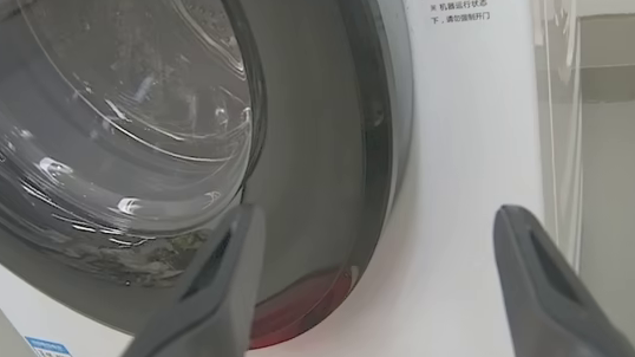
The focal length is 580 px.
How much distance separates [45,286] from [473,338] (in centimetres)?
34.9

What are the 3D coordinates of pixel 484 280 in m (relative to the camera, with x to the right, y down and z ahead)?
(0.102, 0.062, 0.348)

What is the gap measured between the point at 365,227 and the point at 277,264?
7.2 centimetres

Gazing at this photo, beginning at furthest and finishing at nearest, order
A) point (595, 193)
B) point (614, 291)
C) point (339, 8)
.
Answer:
point (595, 193) → point (614, 291) → point (339, 8)

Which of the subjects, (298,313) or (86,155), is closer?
(298,313)

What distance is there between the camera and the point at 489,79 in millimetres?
272

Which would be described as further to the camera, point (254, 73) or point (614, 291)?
point (614, 291)

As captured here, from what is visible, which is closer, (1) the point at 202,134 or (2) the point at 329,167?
(2) the point at 329,167

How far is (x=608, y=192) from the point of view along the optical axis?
2.511ft

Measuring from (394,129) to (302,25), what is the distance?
0.064m

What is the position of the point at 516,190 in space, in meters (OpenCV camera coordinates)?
(0.107, 0.007, 0.301)

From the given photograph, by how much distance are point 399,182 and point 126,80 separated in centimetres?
24.3

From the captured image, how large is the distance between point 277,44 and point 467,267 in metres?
0.178

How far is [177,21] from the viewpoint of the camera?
0.378 m

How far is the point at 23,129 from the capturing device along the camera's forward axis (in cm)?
47.9

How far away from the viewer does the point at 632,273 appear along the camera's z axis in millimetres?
645

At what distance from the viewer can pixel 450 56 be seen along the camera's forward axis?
27.3 centimetres

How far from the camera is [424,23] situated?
0.882ft

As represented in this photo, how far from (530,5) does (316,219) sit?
0.498 feet

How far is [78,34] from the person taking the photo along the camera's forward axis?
1.431ft

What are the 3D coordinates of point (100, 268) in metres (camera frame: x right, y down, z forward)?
(-0.165, 0.070, 0.465)

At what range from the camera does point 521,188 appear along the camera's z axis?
0.982 feet

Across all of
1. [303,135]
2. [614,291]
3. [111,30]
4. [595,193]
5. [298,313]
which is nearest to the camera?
[303,135]
